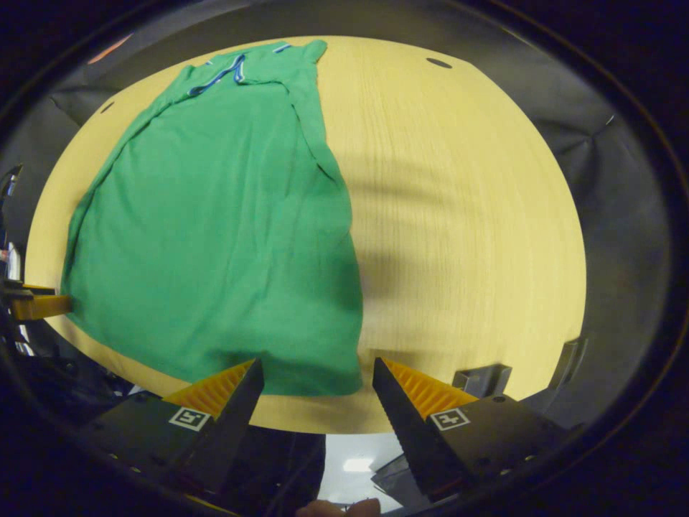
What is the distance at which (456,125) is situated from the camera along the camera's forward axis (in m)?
0.20

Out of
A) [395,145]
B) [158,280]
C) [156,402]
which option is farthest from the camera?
[395,145]

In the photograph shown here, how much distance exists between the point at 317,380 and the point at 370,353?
1.78 inches

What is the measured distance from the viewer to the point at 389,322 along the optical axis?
156 millimetres

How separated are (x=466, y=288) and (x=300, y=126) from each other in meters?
0.21

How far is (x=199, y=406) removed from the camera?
0.07 m

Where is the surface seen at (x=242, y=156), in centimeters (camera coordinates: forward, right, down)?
(16.4, -8.4, -10.0)

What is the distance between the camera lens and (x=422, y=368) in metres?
0.15

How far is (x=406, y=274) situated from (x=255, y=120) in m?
0.21

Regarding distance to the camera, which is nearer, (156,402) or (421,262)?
(156,402)

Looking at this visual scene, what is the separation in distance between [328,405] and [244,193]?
0.658 feet

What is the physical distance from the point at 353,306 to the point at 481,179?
0.595 ft

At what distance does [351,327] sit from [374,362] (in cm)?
3.6

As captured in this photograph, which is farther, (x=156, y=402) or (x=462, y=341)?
(x=462, y=341)

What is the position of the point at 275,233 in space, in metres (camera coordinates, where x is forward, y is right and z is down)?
(0.157, -0.048, -0.021)

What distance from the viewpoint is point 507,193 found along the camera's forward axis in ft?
0.60

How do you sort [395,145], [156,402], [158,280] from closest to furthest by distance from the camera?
1. [156,402]
2. [158,280]
3. [395,145]

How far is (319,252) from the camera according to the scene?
6.25 inches

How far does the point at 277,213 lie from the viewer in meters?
0.16

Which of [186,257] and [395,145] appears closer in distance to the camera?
[186,257]

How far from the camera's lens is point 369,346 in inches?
6.01

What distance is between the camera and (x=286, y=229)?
0.520 ft

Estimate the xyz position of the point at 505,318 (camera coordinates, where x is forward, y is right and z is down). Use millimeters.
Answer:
(162, 147, 58)
